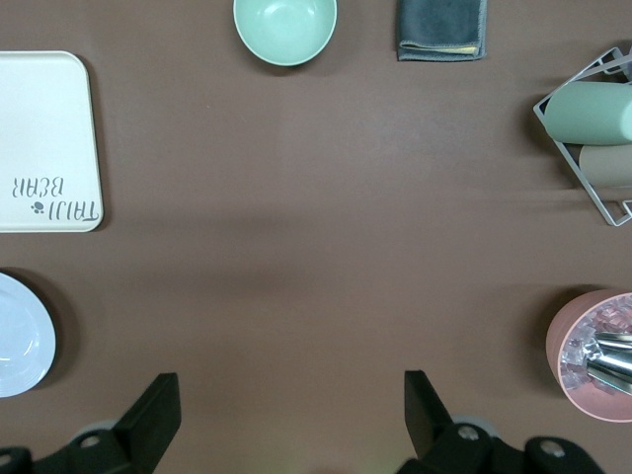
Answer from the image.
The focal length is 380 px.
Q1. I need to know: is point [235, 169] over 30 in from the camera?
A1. no

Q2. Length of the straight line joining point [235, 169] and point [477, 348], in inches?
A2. ~19.1 in

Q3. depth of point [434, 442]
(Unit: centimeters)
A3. The depth is 10.8 cm.

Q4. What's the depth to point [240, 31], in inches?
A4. Approximately 19.9 in.

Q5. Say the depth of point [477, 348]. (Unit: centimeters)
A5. It's roughly 62.6 cm from the lens.

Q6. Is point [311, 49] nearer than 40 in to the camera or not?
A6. yes

